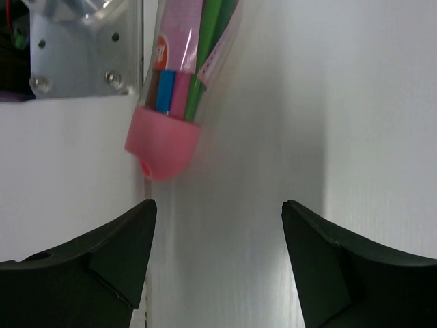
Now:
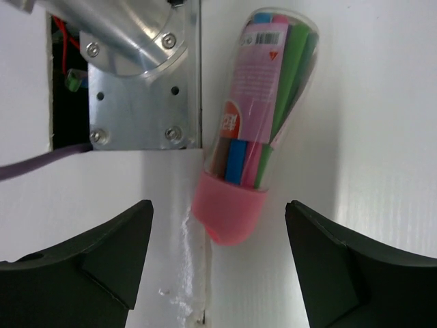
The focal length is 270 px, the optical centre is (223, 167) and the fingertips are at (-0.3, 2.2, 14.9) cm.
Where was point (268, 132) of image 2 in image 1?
[193, 61]
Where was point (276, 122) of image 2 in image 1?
[203, 53]
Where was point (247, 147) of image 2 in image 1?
[175, 78]
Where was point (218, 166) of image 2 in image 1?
[149, 98]
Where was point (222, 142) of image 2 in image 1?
[153, 75]
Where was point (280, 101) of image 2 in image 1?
[205, 31]
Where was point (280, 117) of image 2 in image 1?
[206, 48]
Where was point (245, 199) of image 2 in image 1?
[175, 130]
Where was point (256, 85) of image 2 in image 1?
[181, 16]
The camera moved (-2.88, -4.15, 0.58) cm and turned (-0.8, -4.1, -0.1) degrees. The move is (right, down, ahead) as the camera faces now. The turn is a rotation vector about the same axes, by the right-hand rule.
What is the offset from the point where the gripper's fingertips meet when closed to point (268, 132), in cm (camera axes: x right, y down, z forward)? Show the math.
In image 1: (193, 61)
Lens distortion: small
With the camera's turn undone = (193, 61) rotated by (0.8, 4.1, 0.1) degrees = (213, 57)
Parallax in y = 57 − 132 = -75 px
Pixels from centre = 57 − 167 = -110 px
Depth = (focal length × move down − pixels from centre × move ahead) ÷ parallax = (270 × (-4.15) − (-110) × 0.58) ÷ (-75) = (-1120.5 − (-63.8)) ÷ (-75) = -1056.7 ÷ (-75) = 14.1 cm
Right of the camera = (x − centre x) × depth ÷ focal length = (268 − 223) × 14.1 ÷ 270 = 2.4 cm
Down from the camera = (y − centre y) × depth ÷ focal length = (132 − 167) × 14.1 ÷ 270 = -1.8 cm
From the fingertips = (right, down, depth) − fingertips = (2.4, -1.8, 14.1) − (-0.3, 2.2, 14.9) = (2.7, -4.0, -0.8) cm
Between the fingers? no
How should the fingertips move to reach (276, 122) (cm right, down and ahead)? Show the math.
In image 1: (203, 53)
Lens distortion: small
With the camera's turn undone = (203, 53) rotated by (0.8, 4.1, 0.1) degrees = (222, 49)
Parallax in y = 49 − 122 = -73 px
Pixels from centre = 49 − 167 = -118 px
Depth = (focal length × move down − pixels from centre × move ahead) ÷ parallax = (270 × (-4.15) − (-118) × 0.58) ÷ (-73) = (-1120.5 − (-68.44)) ÷ (-73) = -1052.06 ÷ (-73) = 14.4 cm
Right of the camera = (x − centre x) × depth ÷ focal length = (276 − 223) × 14.4 ÷ 270 = 2.8 cm
Down from the camera = (y − centre y) × depth ÷ focal length = (122 − 167) × 14.4 ÷ 270 = -2.4 cm
From the fingertips = (right, down, depth) − fingertips = (2.8, -2.4, 14.4) − (-0.3, 2.2, 14.9) = (3.1, -4.6, -0.5) cm
Between the fingers? no
